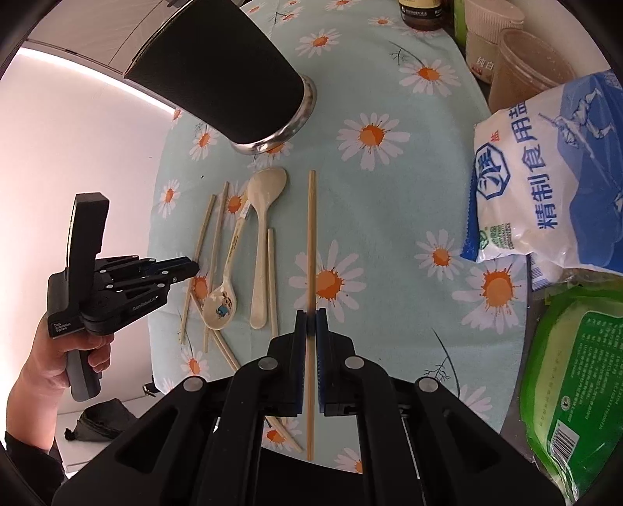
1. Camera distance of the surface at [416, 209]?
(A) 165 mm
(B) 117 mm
A
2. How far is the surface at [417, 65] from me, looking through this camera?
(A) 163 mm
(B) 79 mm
A
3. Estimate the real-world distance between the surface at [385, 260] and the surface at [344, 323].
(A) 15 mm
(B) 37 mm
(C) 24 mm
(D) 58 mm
D
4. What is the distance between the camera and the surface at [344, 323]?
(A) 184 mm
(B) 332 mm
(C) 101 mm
A
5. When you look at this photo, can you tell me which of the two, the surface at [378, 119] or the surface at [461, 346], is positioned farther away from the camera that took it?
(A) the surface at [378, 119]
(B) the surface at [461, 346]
A
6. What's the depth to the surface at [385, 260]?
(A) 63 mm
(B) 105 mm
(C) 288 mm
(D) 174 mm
D
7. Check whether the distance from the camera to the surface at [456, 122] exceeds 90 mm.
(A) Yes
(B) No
A
